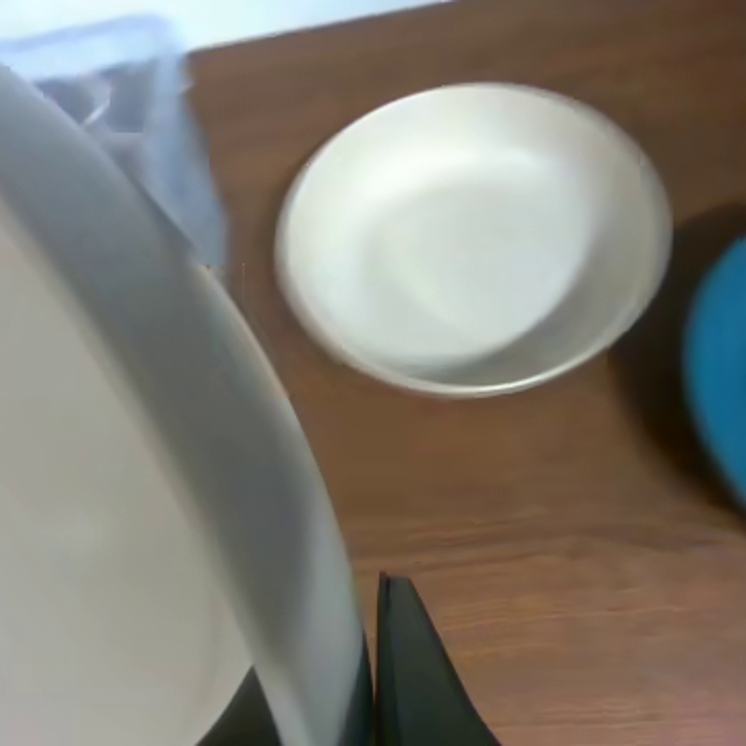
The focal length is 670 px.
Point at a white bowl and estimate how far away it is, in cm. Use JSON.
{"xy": [473, 231], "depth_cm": 42.2}
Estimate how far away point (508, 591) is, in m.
0.330
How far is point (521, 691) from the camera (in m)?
0.311
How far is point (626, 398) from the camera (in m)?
0.362
